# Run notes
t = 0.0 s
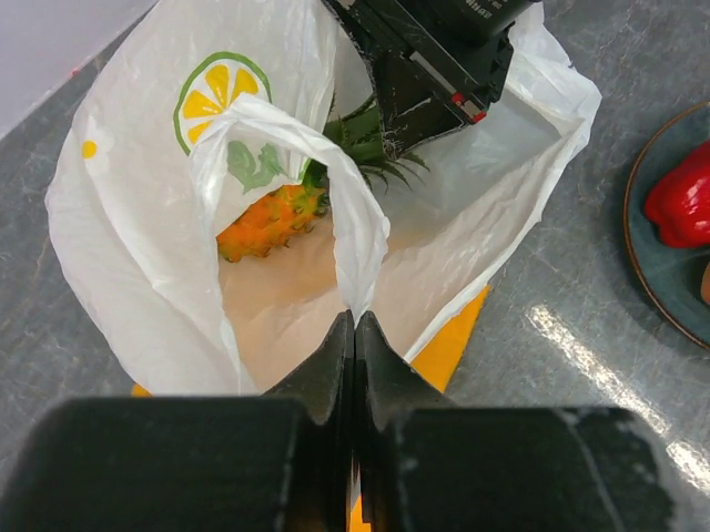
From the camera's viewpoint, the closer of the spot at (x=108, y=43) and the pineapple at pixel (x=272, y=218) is the pineapple at pixel (x=272, y=218).
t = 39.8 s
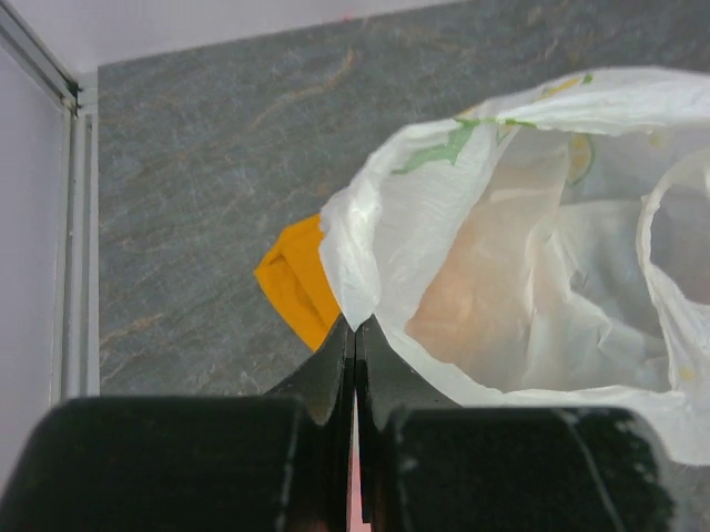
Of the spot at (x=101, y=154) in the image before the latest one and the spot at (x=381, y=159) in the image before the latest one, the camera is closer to the spot at (x=101, y=154) in the image before the latest one.
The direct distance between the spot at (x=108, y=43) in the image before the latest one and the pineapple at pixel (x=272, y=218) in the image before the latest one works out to 32.2 cm.
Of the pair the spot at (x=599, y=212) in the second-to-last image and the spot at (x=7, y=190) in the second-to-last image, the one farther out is the spot at (x=7, y=190) in the second-to-last image.
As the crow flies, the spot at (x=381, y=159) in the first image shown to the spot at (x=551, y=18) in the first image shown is 22.3 cm.
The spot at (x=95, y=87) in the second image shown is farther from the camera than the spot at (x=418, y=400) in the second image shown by 50.4 cm.
